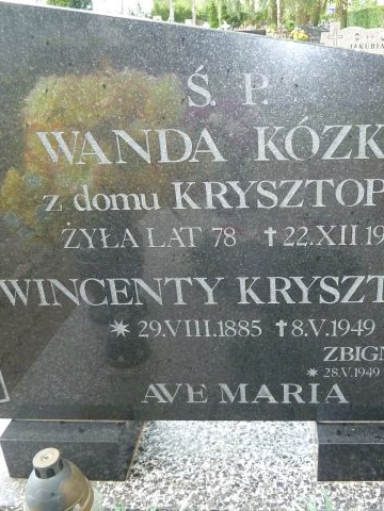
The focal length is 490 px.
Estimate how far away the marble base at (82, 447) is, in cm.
93.4
